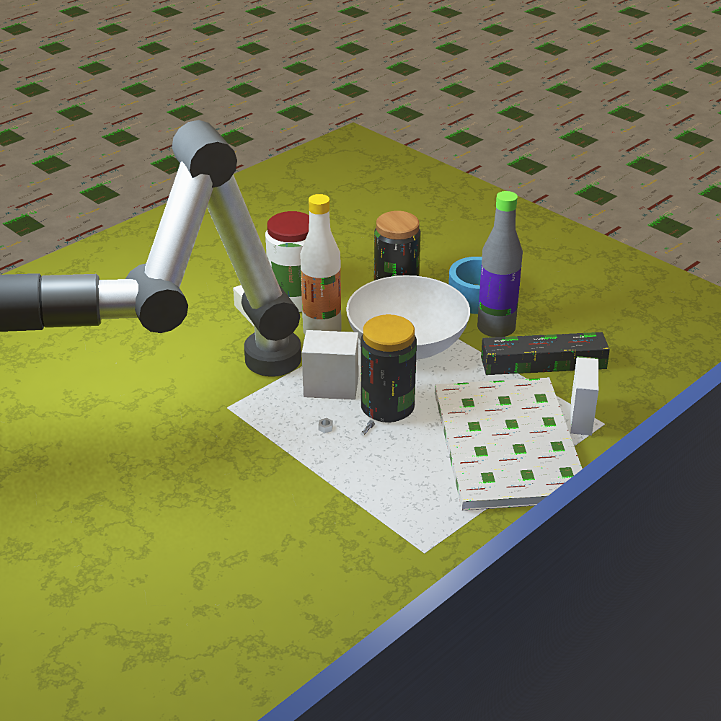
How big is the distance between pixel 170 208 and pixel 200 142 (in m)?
0.092

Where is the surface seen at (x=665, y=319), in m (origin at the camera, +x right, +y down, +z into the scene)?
(0.481, -0.064, 1.900)

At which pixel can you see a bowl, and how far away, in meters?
[416,304], 1.894 meters

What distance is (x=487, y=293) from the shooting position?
71.80 inches

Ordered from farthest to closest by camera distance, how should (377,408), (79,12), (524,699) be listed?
1. (79,12)
2. (377,408)
3. (524,699)

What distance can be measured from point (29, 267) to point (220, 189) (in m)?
0.585

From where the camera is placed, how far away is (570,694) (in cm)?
138.3

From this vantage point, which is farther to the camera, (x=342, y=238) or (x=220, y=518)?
(x=342, y=238)

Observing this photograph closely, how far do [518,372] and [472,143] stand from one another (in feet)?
9.231

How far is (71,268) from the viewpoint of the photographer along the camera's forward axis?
202.3cm

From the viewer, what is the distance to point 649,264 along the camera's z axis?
79.90 inches

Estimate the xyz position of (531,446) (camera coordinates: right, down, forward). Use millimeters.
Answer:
(232, 117, 1630)

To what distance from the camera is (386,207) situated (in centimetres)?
218.7

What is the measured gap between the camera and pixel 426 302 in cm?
189.1

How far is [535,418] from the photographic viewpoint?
1.678m

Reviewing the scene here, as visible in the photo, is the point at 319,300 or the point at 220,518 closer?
the point at 220,518

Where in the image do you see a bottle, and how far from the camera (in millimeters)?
[500,272], 1791 millimeters

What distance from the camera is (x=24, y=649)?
1374mm

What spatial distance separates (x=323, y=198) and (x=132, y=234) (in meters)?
0.506
